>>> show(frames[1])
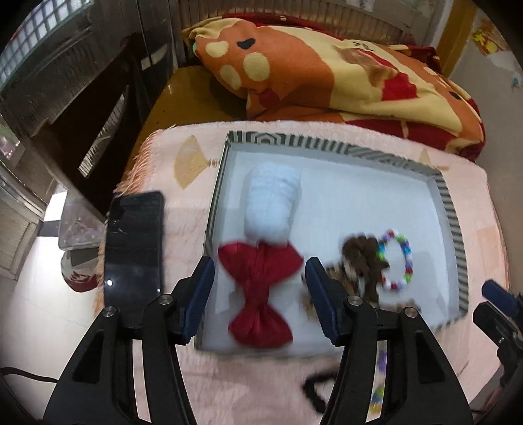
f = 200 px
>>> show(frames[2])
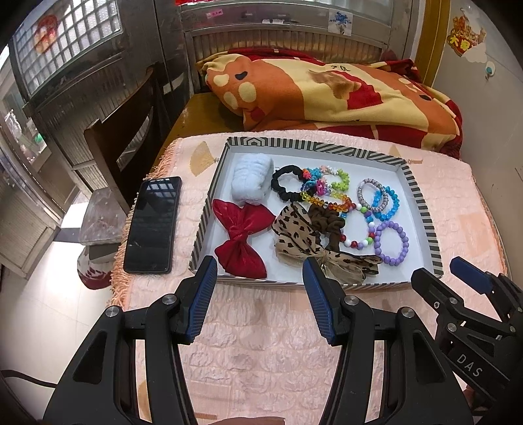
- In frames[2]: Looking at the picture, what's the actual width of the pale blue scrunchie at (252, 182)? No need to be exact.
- 55 mm, roughly.
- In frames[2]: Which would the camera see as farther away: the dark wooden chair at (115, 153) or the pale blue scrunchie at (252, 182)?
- The dark wooden chair is further.
